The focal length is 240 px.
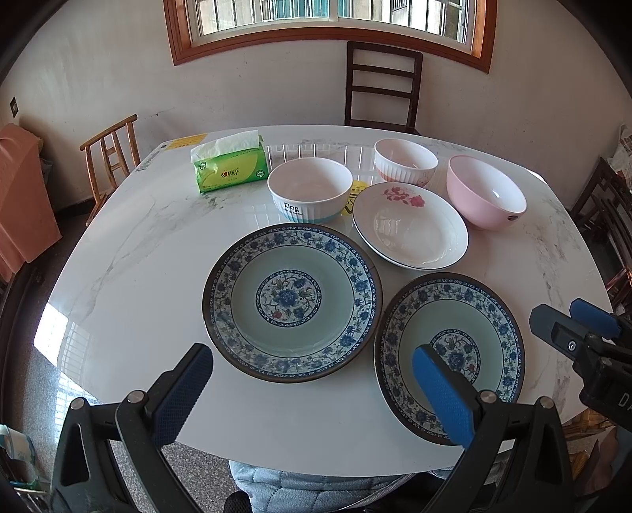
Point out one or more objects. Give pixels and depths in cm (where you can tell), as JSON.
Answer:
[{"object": "pink bowl", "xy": [486, 191], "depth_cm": 33.2}, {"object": "white marble table", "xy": [138, 237], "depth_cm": 35.2}, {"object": "green tissue pack", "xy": [229, 166], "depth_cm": 37.0}, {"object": "yellow label", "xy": [356, 193]}, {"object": "dark chair", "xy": [382, 91], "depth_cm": 83.7}, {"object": "light wooden chair", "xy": [113, 154]}]

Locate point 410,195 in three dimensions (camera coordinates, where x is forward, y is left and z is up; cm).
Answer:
(35.5, -16.0, 12.5)

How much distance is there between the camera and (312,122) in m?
1.023

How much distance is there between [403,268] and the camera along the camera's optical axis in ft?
0.969

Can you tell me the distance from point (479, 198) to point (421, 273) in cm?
13.6

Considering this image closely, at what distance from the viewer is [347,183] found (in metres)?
0.319

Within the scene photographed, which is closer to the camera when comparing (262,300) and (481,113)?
(262,300)

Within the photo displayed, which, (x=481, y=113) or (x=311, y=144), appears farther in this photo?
(x=481, y=113)

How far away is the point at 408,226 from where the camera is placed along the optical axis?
339mm

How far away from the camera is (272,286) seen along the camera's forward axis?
0.281 m

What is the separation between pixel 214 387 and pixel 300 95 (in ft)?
3.865

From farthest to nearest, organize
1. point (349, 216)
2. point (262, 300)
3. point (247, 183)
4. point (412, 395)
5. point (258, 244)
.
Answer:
point (247, 183)
point (349, 216)
point (258, 244)
point (262, 300)
point (412, 395)

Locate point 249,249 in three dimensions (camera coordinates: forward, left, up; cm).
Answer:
(30.1, 7.9, 2.9)

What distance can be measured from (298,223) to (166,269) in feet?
0.664

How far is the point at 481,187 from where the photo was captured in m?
0.336

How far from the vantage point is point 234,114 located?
3.238 feet

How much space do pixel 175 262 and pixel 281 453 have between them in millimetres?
286

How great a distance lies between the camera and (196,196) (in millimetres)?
402
